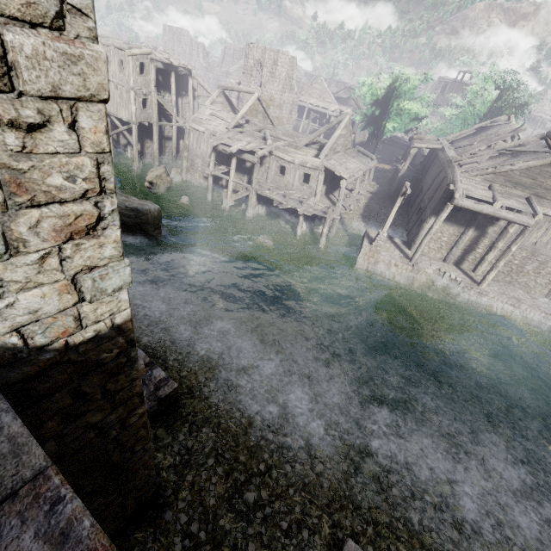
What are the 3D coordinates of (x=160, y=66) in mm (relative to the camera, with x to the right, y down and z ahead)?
(-11023, -20023, 26422)

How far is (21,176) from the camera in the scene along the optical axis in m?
1.73

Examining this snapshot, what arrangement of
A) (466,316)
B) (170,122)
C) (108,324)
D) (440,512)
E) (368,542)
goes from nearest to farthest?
(108,324)
(368,542)
(440,512)
(466,316)
(170,122)

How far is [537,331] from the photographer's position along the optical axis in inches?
694

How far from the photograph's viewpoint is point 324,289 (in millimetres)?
17656

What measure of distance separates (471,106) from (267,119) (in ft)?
78.5

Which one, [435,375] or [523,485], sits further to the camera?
[435,375]

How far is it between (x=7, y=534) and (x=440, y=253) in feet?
78.5

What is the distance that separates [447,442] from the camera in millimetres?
10453

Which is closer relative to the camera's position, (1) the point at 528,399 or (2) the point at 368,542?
(2) the point at 368,542

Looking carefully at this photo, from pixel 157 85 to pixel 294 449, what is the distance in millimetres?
35336

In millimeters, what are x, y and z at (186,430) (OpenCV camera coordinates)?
(-2709, 4724, 8375)

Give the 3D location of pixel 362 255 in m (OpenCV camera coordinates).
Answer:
(6.24, -1.46, 19.88)

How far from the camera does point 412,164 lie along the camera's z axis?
3033 cm

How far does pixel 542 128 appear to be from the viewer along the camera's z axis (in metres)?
57.4

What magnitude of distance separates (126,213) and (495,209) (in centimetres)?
2183

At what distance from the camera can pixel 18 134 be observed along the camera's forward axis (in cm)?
163

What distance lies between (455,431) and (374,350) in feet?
14.1

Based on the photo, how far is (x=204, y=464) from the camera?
768 cm

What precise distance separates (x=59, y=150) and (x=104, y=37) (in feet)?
127

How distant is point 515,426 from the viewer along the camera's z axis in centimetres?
1171

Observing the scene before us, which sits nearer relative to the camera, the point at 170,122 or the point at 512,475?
the point at 512,475

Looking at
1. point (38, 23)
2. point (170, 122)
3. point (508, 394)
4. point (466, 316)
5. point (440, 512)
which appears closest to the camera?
point (38, 23)
